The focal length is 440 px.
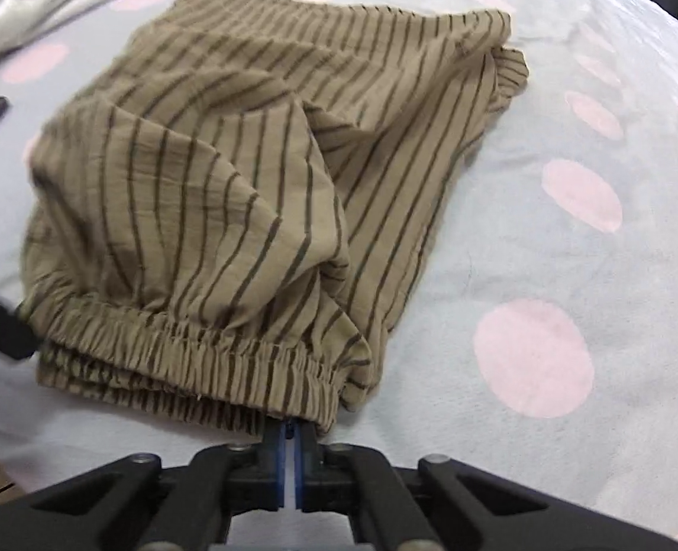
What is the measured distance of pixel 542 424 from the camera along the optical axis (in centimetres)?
19.3

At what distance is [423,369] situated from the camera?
20.2cm

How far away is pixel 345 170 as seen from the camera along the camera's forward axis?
237 mm

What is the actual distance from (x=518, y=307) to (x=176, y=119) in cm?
19.3

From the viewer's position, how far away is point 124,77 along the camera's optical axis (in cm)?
20.3

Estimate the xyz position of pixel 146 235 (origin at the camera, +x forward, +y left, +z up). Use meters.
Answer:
(0.147, 0.068, 0.015)

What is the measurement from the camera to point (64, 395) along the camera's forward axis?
17.6cm

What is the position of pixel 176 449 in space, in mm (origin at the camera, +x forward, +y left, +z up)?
(161, 65, -70)

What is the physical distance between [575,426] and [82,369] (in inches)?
9.12

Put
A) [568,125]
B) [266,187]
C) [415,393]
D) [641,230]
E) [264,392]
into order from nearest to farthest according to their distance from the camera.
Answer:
[264,392] → [266,187] → [415,393] → [641,230] → [568,125]

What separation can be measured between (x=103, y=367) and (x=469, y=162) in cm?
25.3

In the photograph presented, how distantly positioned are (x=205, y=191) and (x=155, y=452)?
0.108 meters

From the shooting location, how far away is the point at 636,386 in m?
0.210

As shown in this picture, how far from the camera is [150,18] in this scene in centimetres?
37.6

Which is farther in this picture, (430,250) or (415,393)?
(430,250)

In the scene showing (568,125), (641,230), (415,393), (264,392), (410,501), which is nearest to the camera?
(410,501)

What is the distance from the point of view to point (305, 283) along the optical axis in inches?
6.15

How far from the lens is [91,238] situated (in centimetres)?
15.2

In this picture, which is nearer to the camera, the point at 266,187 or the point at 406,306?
the point at 266,187

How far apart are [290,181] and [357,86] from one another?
0.158 meters

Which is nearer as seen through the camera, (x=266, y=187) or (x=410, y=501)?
(x=410, y=501)

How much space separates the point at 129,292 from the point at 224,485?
0.330 feet

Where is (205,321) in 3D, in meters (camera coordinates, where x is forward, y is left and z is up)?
(0.146, 0.045, -0.015)
